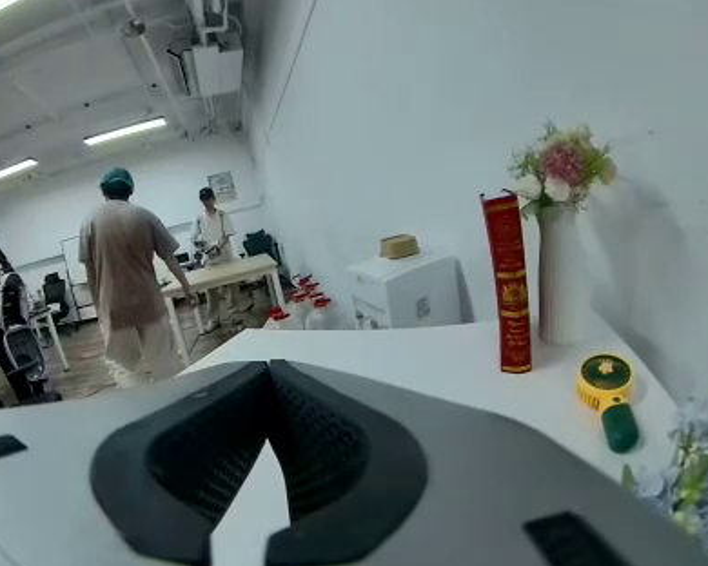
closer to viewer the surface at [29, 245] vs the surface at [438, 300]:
surface at [438, 300]
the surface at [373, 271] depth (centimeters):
93.1
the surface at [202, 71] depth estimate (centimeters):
207.4
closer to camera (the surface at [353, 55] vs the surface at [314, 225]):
surface at [353, 55]
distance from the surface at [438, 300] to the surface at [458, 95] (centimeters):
63.1
